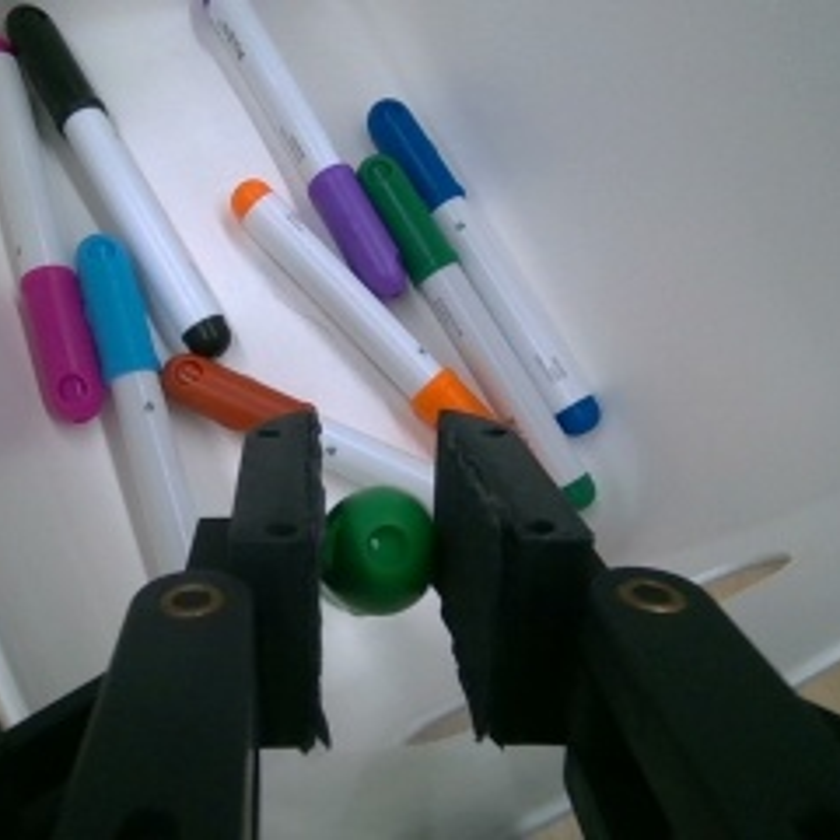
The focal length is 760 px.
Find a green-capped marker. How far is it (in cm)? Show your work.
Pixel: (376, 547)
Edges: (378, 488), (378, 614)
Apparent span = 614 - 488 = 126 px
Physical span ≈ 1.6 cm
Depth = focal length × physical span / apparent span = 760 × 1.6 / 126 = 9.7 cm
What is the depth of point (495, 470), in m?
0.086
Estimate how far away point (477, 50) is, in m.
0.244
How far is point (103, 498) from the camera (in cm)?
23.1
